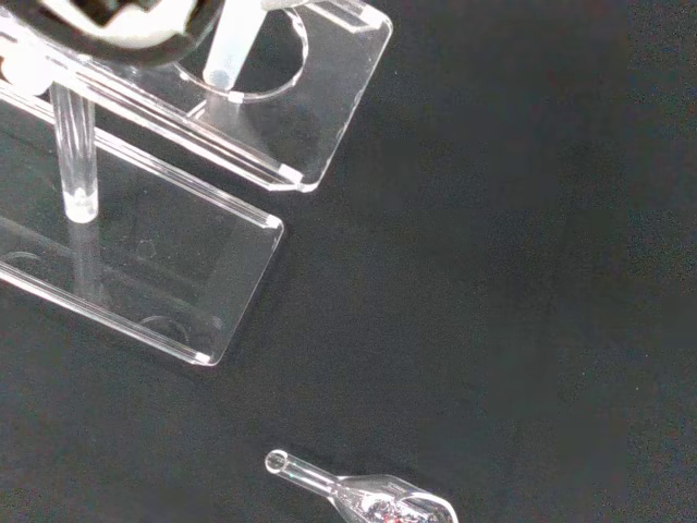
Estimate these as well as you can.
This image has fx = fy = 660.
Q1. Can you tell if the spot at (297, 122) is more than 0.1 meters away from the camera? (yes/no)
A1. Yes.

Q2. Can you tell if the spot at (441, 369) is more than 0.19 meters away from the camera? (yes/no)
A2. Yes.

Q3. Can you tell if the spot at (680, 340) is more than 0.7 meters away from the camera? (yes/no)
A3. No.

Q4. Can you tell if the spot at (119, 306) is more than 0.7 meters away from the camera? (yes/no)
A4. No.

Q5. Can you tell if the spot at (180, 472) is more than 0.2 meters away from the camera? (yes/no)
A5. Yes.

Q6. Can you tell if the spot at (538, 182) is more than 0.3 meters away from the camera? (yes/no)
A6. Yes.

